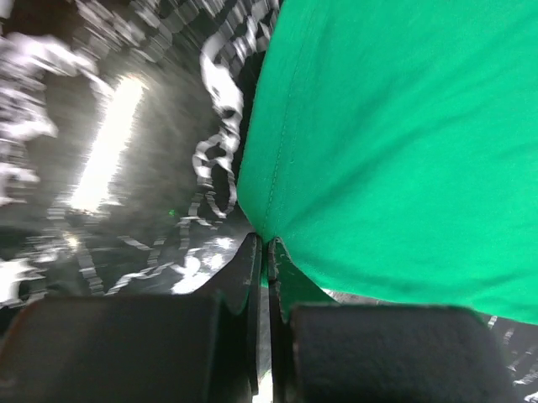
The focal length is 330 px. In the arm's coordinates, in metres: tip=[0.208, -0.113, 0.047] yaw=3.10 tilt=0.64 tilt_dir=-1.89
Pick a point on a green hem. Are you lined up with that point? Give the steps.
Green hem: pixel (261, 193)
Going straight down, the gripper lands at: (254, 224)
Offset right in the image ≈ 0.003 m
Offset up in the image ≈ 0.017 m
Image right, in the arm's axes = (cos(yaw), sin(yaw)) = (cos(3.10), sin(3.10)) = (-0.999, 0.042)
Image up, in the arm's axes = (-sin(yaw), cos(yaw)) = (-0.042, -0.999)
Move = offset right × image right + offset up × image up = 0.003 × (-0.999, 0.042) + 0.017 × (-0.042, -0.999) = (-0.004, -0.017) m
Goal = tip + move = (0.208, -0.113) + (-0.004, -0.017) = (0.204, -0.130) m
Length of the move = √((-0.004)² + (-0.017)²) = 0.017 m
Lined up (within 0.02 m)? 0.017 < 0.02, so yes
